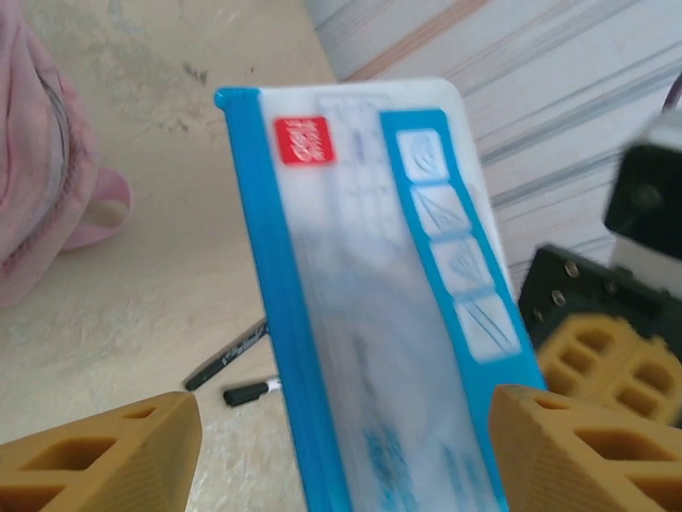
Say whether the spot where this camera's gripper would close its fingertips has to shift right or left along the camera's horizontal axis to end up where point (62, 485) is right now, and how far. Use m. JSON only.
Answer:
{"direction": "left", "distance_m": 0.040}

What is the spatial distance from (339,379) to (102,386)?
0.214 metres

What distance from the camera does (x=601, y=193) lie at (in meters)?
0.603

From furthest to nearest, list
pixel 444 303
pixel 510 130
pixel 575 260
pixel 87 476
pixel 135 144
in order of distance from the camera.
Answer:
pixel 510 130, pixel 135 144, pixel 575 260, pixel 444 303, pixel 87 476

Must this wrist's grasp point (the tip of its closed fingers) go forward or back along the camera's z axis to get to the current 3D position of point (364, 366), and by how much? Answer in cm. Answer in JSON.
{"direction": "forward", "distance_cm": 2.2}

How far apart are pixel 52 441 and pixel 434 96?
142mm

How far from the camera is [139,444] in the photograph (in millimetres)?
69

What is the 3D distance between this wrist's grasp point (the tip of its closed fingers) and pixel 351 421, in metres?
0.021

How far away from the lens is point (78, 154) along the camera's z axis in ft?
0.761

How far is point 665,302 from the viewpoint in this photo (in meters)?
0.150

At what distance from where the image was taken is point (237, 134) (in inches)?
4.89

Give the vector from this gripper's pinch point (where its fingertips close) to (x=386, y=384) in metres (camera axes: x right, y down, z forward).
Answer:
(0.013, 0.002, 0.021)

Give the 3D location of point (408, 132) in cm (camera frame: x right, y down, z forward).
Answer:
(2.4, -4.0, 13.9)

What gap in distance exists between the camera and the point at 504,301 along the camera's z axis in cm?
12.8

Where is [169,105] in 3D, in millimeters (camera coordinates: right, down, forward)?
(-153, -136, 380)

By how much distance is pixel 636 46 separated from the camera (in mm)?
546

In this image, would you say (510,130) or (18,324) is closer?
(18,324)

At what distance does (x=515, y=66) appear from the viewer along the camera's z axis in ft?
2.028

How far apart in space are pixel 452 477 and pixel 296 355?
0.174ft

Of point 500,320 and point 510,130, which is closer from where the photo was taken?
point 500,320

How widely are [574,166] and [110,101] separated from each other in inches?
23.81

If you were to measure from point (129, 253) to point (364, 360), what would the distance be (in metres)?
0.247

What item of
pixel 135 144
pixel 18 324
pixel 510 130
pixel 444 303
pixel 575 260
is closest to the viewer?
pixel 444 303

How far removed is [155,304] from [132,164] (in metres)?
0.114

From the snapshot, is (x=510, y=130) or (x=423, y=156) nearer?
(x=423, y=156)

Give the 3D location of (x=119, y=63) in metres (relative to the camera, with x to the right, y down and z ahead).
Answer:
(-0.184, -0.161, 0.350)

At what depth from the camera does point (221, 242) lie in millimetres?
376
